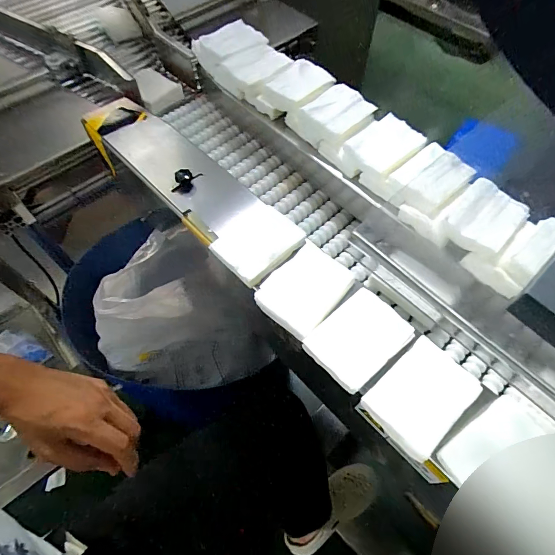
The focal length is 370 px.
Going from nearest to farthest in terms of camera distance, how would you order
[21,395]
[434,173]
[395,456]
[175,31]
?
[21,395]
[434,173]
[175,31]
[395,456]

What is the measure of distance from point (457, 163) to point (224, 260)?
1.092 ft

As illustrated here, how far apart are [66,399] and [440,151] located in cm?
53.2

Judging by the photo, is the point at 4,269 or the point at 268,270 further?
the point at 4,269

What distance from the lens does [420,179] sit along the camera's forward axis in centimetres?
46.7

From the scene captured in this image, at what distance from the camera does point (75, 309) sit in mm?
1167

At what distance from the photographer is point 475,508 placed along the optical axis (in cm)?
87.2

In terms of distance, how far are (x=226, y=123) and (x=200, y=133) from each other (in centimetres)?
5.3

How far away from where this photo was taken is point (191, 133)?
0.664m

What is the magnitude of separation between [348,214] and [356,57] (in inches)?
27.89

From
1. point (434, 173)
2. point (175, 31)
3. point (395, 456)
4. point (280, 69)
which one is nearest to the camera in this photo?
point (434, 173)

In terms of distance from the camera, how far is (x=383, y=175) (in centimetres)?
47.3

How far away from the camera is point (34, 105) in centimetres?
72.9

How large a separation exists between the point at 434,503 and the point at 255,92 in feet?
3.256

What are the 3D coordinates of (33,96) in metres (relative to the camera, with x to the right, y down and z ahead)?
(-0.479, -0.356, 0.722)

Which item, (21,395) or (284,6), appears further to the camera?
(284,6)

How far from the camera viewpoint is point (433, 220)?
450 millimetres

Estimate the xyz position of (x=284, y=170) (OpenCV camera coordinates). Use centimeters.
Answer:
(1.2, -18.0, 61.8)

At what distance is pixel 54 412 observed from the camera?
1.202 feet

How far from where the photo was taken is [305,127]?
545mm

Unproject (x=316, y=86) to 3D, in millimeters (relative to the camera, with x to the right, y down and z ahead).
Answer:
(61, -299, 574)

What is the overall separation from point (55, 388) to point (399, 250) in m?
0.454
